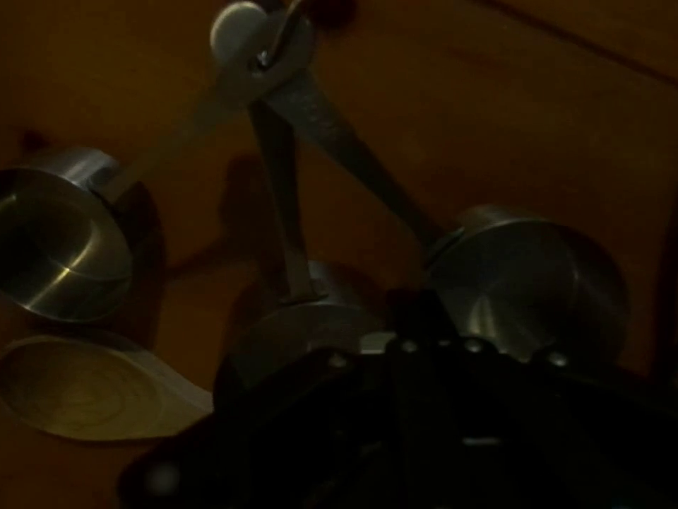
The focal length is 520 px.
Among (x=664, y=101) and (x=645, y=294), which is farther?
(x=645, y=294)

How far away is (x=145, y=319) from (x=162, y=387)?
3.2 centimetres

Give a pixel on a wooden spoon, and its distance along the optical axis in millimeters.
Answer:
[78,389], 232 millimeters

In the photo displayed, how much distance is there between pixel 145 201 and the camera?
204mm

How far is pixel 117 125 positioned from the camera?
0.638 ft

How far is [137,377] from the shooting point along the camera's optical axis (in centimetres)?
23.1

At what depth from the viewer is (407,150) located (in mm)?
213

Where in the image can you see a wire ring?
(287, 31)

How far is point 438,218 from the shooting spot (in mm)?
227

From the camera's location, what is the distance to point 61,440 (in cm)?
24.8

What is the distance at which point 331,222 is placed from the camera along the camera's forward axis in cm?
22.1

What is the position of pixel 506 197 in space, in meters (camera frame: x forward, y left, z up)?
(0.227, -0.072, 0.025)

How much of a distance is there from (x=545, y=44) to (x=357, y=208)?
0.096 metres

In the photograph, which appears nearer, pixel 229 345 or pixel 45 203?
pixel 45 203

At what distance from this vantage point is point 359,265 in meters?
0.231

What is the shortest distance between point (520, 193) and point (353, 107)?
82mm

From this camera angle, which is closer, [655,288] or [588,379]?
[588,379]

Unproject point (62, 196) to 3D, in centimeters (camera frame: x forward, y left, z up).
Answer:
(18.9, 10.3, 2.2)

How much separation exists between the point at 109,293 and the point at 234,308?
0.177ft
